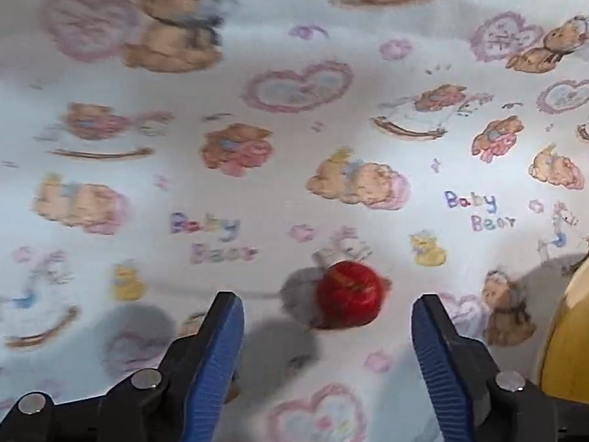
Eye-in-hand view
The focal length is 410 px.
> Is the small red fruit at pixel 349,295 positioned on the right or on the left of the bear-print cloth at pixel 260,87, as seen in the image?
right
> Please say whether the small red fruit at pixel 349,295 is narrow enough for gripper fingers that open to 40 mm. Reply YES or NO.
YES.
> With the small red fruit at pixel 349,295 as the fixed target, is the bear-print cloth at pixel 260,87 moved down or up in the image?
down
